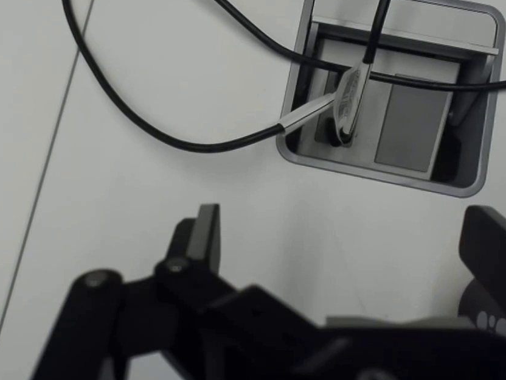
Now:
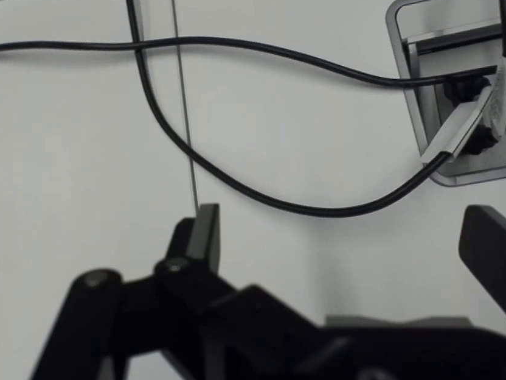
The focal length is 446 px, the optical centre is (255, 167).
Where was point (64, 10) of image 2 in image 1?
out of view
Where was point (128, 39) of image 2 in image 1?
out of view
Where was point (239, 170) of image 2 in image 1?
[118, 77]
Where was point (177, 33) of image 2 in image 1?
out of view
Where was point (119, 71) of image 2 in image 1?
out of view
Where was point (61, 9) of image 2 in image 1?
out of view
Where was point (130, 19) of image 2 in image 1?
out of view
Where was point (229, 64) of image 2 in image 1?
out of view
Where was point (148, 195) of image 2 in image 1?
[26, 67]
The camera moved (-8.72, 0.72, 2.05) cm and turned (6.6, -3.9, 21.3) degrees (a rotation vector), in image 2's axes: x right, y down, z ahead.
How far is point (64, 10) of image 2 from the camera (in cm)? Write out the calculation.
In image 1: out of view, so can't triangulate
Depth ~ 42.9 cm
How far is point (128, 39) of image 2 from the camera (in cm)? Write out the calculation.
In image 1: out of view, so can't triangulate
Depth ~ 40.9 cm
